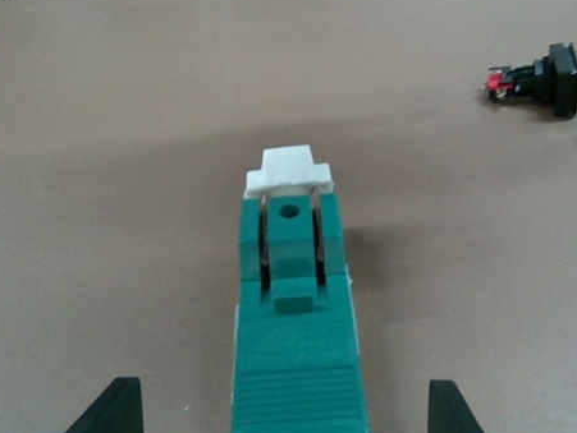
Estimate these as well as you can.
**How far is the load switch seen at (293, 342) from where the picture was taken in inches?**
6.9 inches

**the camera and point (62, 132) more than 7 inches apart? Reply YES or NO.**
YES

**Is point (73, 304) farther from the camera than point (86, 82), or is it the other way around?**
point (86, 82)

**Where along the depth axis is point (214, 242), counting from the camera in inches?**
10.4 inches

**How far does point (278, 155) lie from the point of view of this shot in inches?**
9.2 inches

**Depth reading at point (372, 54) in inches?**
17.0 inches

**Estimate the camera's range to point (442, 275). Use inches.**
9.2 inches

